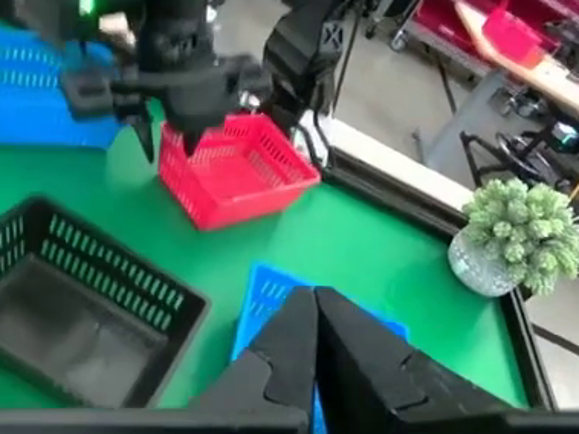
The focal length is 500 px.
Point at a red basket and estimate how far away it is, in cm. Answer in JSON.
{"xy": [246, 174], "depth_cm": 57.3}
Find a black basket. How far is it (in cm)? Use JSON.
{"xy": [42, 294], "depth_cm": 36.1}
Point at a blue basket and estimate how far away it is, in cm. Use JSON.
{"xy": [8, 64], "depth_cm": 48.2}
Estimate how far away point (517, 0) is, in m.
3.71
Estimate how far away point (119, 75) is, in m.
0.39
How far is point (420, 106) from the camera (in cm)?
343.2
